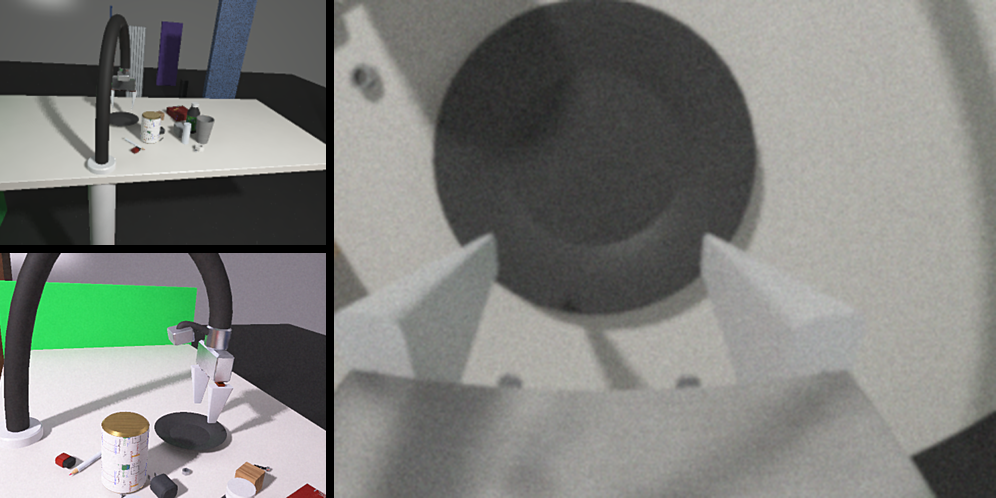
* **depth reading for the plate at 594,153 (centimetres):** 20
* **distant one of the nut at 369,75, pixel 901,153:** pixel 901,153
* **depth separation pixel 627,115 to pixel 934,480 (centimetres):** 173
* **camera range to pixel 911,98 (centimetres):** 22
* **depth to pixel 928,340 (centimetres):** 30
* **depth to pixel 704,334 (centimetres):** 25
